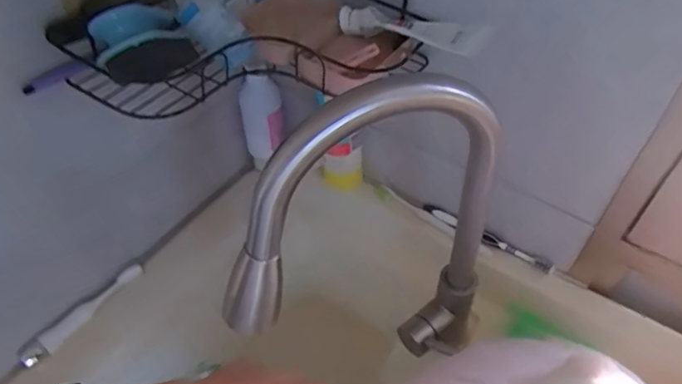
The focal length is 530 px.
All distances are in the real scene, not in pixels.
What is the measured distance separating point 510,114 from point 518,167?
0.073 metres

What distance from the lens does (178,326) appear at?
27.62 inches

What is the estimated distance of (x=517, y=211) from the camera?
679 millimetres

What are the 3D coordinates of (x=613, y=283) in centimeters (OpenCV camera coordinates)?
(34.9, 11.8, 67.3)

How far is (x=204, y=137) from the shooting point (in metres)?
0.764

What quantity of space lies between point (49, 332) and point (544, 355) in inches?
22.49

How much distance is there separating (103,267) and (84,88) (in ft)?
0.888

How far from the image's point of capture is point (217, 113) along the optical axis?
0.772 metres

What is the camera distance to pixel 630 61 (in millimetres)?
580

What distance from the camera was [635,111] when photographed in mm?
603

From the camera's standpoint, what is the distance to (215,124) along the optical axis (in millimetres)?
780

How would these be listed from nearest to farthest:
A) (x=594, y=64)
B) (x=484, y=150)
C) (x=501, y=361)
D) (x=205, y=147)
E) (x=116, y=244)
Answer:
(x=484, y=150), (x=501, y=361), (x=594, y=64), (x=116, y=244), (x=205, y=147)

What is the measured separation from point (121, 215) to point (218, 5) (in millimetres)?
324

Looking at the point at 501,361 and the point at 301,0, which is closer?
the point at 501,361

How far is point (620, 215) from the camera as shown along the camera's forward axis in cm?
58.3

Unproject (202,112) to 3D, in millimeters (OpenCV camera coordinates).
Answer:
(-196, -112, 743)

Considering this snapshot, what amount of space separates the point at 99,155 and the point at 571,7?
0.556 metres

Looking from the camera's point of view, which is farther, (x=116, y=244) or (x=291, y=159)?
(x=116, y=244)

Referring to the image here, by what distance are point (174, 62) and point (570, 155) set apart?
1.529 feet

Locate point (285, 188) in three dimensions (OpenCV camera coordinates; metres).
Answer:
(-0.041, -0.003, 0.389)

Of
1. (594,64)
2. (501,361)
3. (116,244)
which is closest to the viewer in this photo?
(501,361)

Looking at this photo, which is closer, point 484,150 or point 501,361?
point 484,150

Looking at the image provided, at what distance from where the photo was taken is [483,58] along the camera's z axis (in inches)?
23.46
